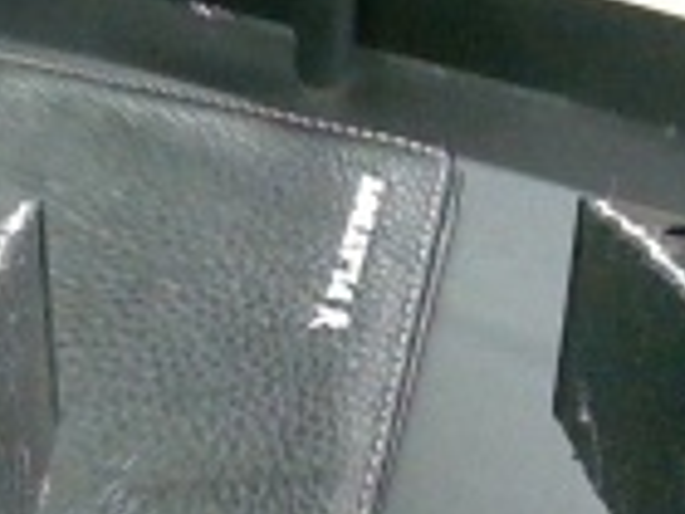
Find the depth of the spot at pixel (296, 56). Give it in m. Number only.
0.215

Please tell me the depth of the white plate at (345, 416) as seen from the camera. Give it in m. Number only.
white plate not visible

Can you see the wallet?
yes

